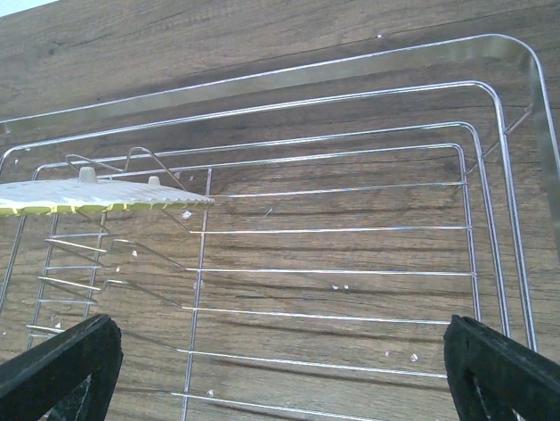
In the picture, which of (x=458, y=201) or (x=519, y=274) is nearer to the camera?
(x=519, y=274)

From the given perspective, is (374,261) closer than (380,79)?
Yes

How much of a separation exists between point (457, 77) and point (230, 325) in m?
0.272

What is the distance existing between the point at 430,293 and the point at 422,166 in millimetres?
96

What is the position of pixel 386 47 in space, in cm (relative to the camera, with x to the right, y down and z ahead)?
(9.5, -14.5, 30.8)

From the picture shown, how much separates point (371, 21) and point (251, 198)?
19.8 cm

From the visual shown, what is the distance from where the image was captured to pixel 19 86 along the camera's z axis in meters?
0.465

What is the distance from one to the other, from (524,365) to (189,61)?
0.395 meters

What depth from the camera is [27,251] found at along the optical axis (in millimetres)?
373

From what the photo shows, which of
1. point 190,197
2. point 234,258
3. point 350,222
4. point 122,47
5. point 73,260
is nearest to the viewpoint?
point 190,197

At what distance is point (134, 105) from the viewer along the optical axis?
0.381 meters

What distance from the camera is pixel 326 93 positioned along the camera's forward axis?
0.313 m

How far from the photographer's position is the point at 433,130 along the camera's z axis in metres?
0.274

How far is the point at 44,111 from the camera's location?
1.417 ft

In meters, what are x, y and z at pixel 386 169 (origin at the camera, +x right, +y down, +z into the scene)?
(0.085, -0.032, 0.277)

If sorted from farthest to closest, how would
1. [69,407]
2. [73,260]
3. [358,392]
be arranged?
[73,260] > [358,392] > [69,407]

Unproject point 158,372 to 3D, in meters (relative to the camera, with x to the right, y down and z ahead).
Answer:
(-0.101, 0.135, 0.287)

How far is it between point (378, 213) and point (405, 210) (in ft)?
0.064

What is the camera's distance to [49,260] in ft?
1.080

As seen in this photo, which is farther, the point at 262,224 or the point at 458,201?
the point at 262,224

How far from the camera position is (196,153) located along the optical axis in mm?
339

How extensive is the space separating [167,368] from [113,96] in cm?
30.5

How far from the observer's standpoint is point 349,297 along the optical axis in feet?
0.846
